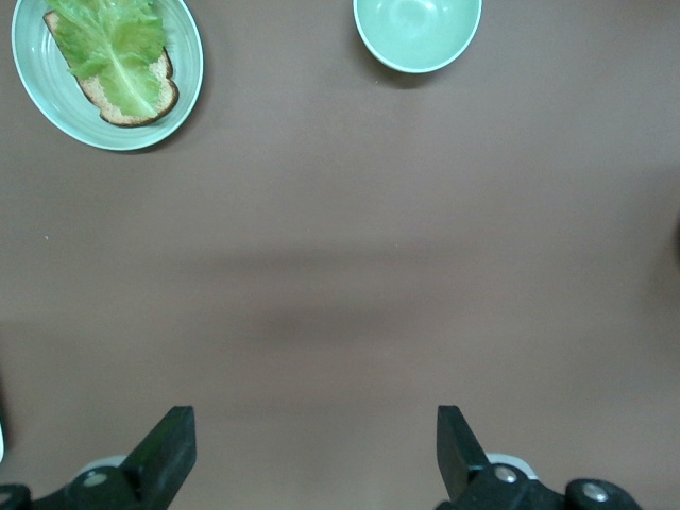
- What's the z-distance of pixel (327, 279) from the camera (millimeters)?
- 535 mm
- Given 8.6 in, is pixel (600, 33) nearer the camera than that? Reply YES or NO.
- NO
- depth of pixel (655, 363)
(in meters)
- 0.589 m
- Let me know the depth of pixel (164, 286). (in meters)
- 0.526 m
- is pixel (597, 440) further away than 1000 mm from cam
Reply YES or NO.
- NO
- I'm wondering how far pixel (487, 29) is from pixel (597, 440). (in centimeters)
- 59.7 cm
